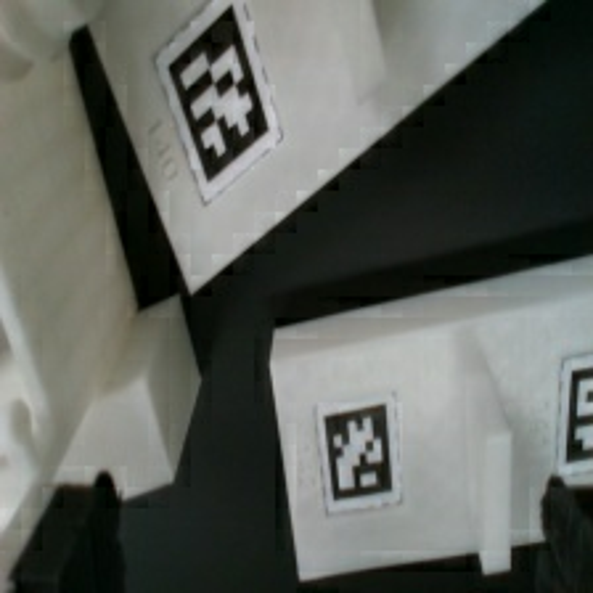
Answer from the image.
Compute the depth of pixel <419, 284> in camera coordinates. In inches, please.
Around 5.3 inches.
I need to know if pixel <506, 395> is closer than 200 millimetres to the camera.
Yes
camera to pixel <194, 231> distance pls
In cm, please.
About 12.2 centimetres.
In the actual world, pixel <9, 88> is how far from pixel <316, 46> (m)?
I'd say 0.073 metres.
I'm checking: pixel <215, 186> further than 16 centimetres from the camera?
No
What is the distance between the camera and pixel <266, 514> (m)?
Maybe 0.163 metres.
